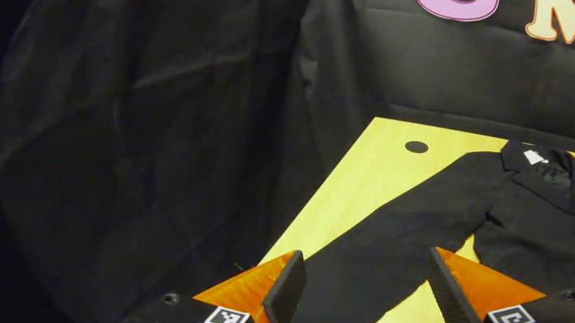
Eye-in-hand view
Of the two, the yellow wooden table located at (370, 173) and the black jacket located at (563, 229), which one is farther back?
The yellow wooden table.
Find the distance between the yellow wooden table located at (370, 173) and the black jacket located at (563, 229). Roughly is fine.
Roughly 352 millimetres.
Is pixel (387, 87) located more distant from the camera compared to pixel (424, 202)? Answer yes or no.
Yes.
